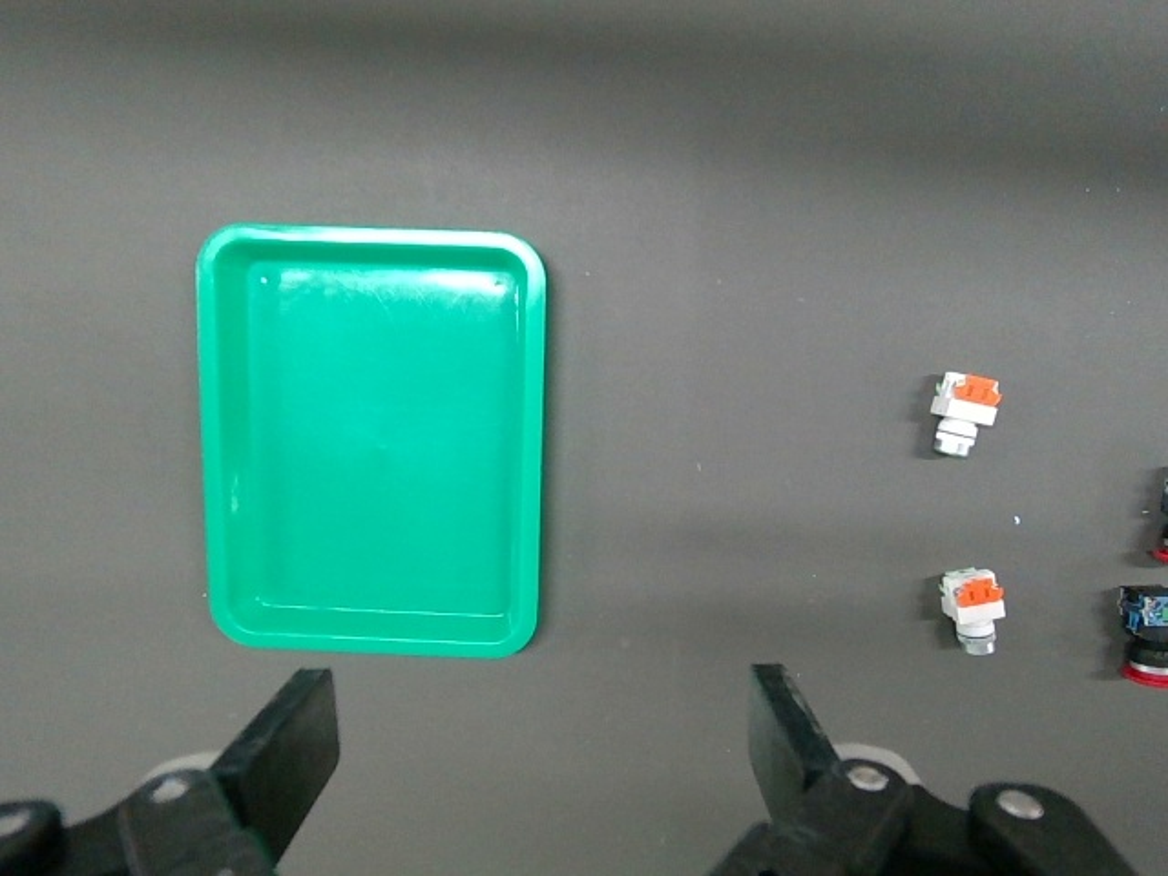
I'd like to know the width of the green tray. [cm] approximately 26.6 centimetres
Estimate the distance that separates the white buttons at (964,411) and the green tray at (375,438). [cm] approximately 46.0 centimetres
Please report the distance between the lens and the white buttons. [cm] approximately 53.4 centimetres
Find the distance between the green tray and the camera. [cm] approximately 57.0 centimetres
